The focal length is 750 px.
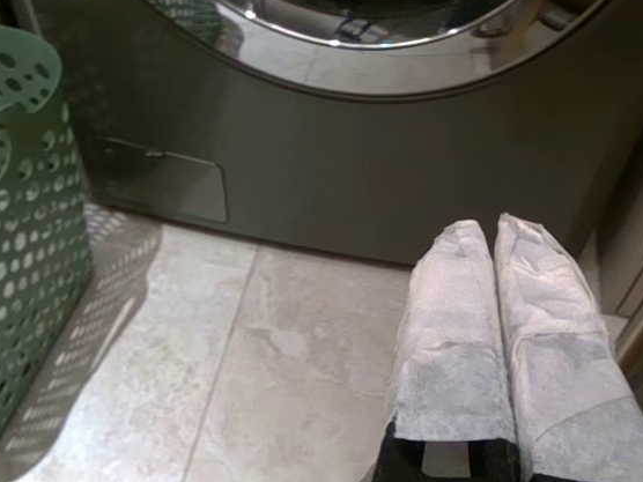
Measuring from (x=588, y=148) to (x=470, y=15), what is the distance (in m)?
0.197

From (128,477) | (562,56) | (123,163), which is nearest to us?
(562,56)

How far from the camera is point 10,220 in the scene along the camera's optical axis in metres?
0.691

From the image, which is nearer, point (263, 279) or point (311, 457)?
point (311, 457)

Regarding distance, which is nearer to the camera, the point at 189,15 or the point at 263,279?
the point at 189,15

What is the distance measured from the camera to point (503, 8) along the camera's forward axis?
62.3 cm

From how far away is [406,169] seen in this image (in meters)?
0.800

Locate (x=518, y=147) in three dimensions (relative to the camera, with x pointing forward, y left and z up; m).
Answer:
(0.747, -0.199, 0.097)

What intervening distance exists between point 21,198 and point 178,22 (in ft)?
0.687

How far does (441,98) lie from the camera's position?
71.7 cm

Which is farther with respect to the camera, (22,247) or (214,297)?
(214,297)

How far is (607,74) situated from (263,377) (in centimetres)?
48.6

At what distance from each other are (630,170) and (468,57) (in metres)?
0.297

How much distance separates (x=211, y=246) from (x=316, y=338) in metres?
0.184

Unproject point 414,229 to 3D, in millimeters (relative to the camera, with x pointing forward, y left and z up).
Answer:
(872, -108, 15)

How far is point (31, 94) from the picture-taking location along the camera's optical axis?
2.623 feet

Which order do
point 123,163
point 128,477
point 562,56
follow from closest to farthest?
point 562,56 → point 128,477 → point 123,163

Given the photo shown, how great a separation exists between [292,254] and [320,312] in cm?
9.2

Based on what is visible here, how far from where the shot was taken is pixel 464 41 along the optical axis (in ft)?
2.135

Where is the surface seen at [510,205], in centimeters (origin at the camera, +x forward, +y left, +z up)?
(81.0, -20.7, 4.1)

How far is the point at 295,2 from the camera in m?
0.675

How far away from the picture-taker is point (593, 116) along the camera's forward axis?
2.295ft

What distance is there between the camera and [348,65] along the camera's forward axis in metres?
0.698
